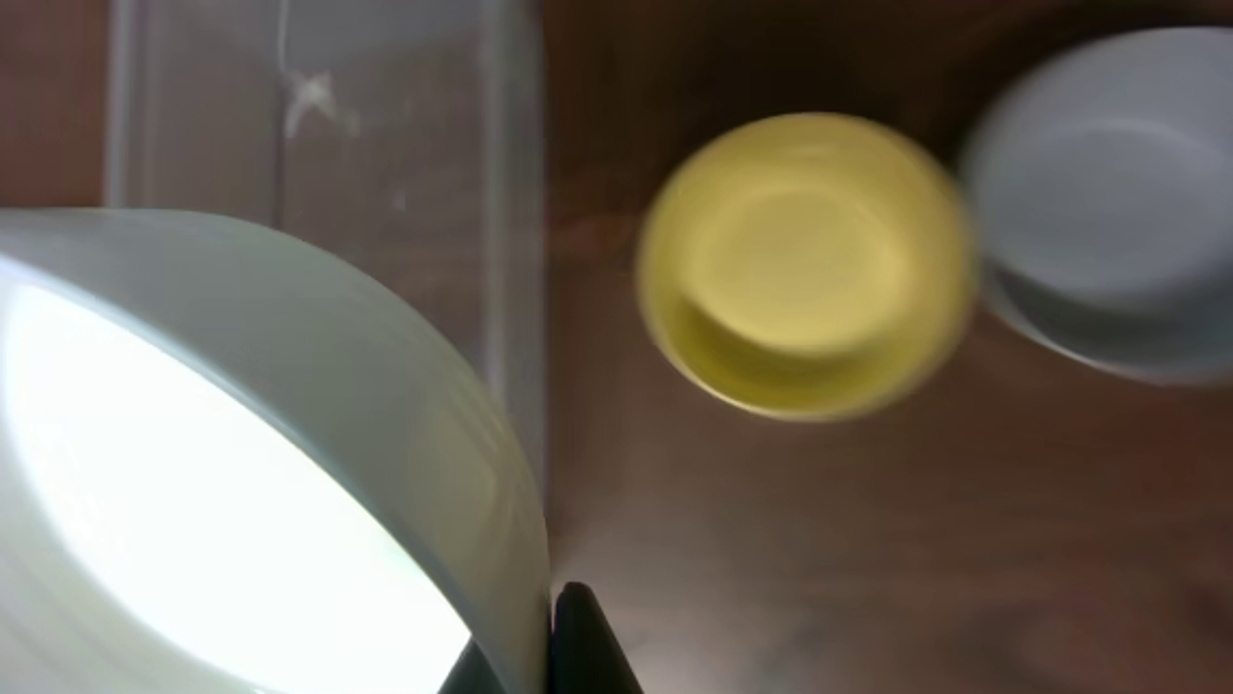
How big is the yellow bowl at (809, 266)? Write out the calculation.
Actual span ≈ 12.6 cm
Edge pixels: (639, 267), (973, 267)
Span in pixels = 973 - 639 = 334 px
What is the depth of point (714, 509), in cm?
32.2
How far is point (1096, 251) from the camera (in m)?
0.280
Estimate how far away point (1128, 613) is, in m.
0.271
